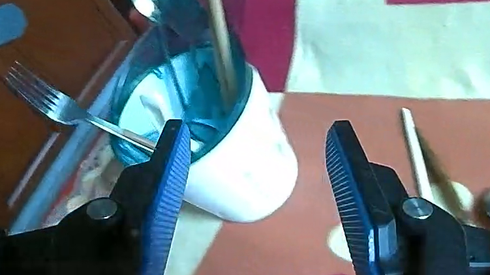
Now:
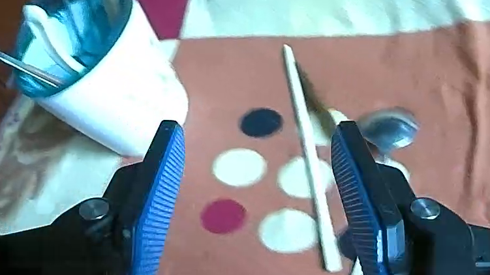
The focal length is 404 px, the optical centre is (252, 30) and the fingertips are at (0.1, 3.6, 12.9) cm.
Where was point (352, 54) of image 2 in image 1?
[473, 120]
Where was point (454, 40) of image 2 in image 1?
out of view
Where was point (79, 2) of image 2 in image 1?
[182, 59]
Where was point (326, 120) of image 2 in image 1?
[448, 192]
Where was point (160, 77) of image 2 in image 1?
[276, 147]
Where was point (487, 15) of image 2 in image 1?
out of view
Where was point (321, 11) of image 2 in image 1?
[441, 71]
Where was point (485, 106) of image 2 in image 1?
out of view
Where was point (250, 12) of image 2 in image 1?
[365, 68]
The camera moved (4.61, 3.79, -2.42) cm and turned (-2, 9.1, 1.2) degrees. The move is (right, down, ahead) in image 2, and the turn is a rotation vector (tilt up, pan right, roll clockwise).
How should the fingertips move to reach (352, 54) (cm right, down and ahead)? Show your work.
Same point in image 1: (473, 120)
Lens distortion: too large to triangulate
Depth ≈ 32.9 cm
Right of the camera ≈ 8.4 cm
Down from the camera ≈ 2.0 cm
Offset = (right, down, depth) − fingertips = (8.4, 2.0, 32.9) − (0.1, 3.6, 12.9) = (8.3, -1.6, 20.0) cm
Is that point where the fingertips would close? no
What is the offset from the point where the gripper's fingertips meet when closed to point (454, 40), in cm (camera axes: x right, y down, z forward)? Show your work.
Same point in image 1: out of view, so can't triangulate
Depth ≈ 29.4 cm
Right of the camera ≈ 16.2 cm
Down from the camera ≈ 0.8 cm
Offset = (right, down, depth) − fingertips = (16.2, 0.8, 29.4) − (0.1, 3.6, 12.9) = (16.1, -2.8, 16.5) cm
Is that point where the fingertips would close? no
